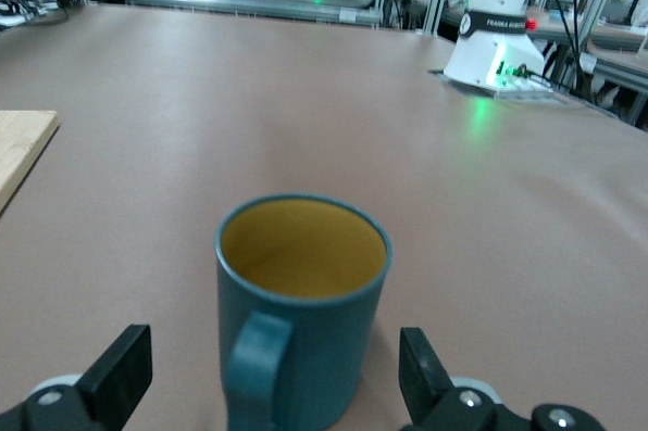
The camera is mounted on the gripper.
[INFO] end effector approach distance the cup at (306, 260): 6 cm
[INFO] side offset from the jaws to the cup at (306, 260): right by 1 cm
[INFO] Aim at the cup at (306, 260) image vertical direction: up
